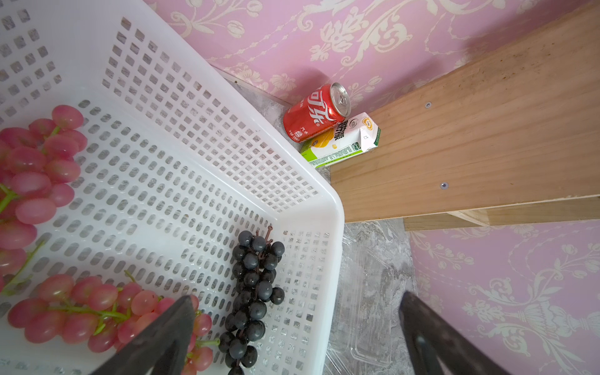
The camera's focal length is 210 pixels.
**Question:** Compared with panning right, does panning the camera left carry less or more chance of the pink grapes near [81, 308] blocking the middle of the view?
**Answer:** More.

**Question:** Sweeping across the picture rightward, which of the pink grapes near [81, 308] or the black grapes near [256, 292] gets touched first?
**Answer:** The pink grapes.

